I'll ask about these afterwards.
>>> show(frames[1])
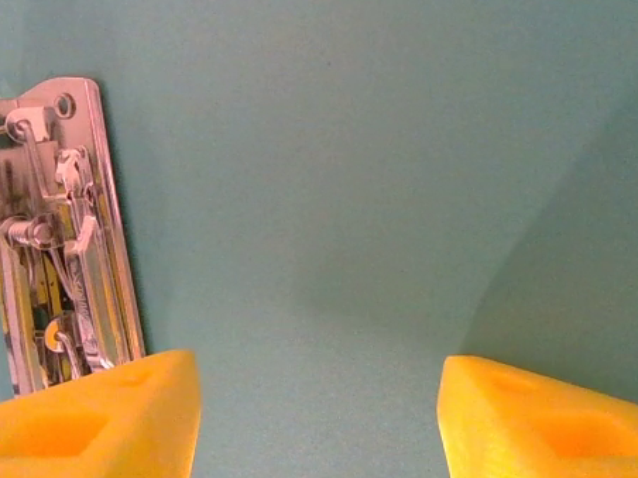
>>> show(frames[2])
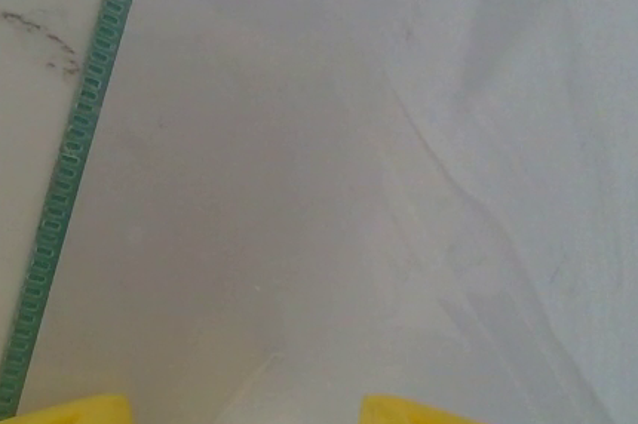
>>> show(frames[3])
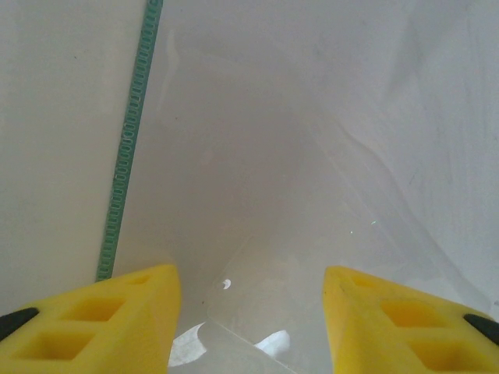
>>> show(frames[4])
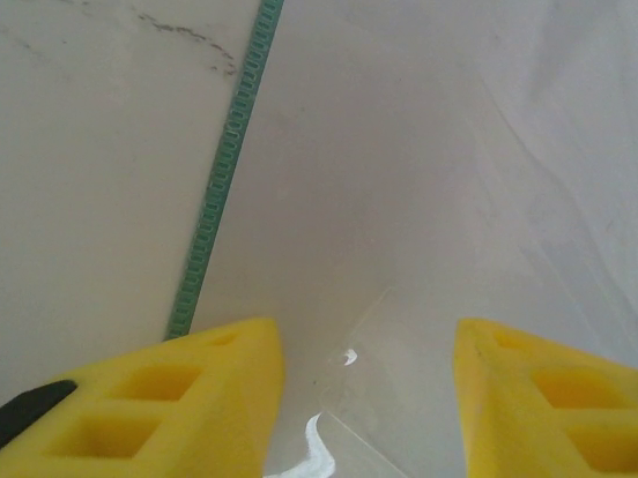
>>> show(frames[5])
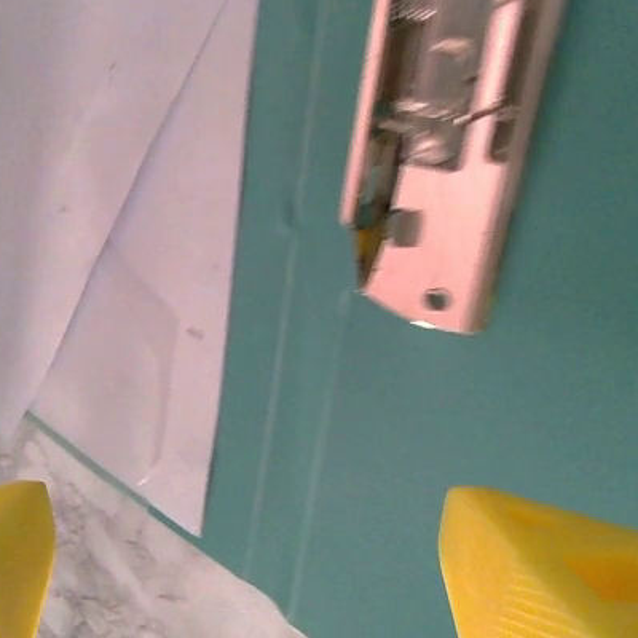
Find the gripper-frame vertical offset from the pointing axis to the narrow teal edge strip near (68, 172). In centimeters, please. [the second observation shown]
Up by 3.9 cm

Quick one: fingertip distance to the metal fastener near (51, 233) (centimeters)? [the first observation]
~6.7 cm

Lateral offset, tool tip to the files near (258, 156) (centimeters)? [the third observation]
Right by 0.2 cm

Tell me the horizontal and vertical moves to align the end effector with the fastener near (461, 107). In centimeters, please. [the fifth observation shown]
Right by 4.4 cm, then up by 4.9 cm

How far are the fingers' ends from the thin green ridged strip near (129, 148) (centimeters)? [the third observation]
~5.4 cm

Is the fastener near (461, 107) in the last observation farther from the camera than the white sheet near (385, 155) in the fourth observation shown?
Yes

